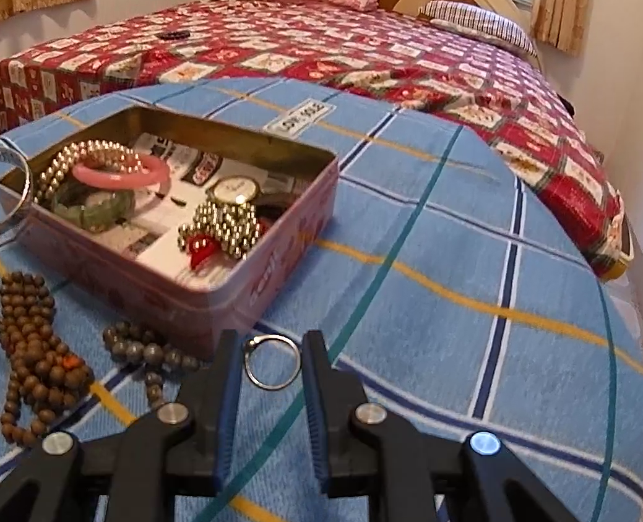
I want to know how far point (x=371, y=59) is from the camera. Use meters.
approx. 0.673 meters
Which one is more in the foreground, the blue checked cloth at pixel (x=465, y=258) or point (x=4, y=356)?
point (x=4, y=356)
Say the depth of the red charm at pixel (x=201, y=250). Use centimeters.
approx. 20.7 centimeters
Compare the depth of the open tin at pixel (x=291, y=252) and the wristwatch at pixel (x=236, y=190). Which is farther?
the wristwatch
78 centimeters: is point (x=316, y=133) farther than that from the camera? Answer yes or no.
no
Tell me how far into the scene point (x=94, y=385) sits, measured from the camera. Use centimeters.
approx. 14.6 centimeters
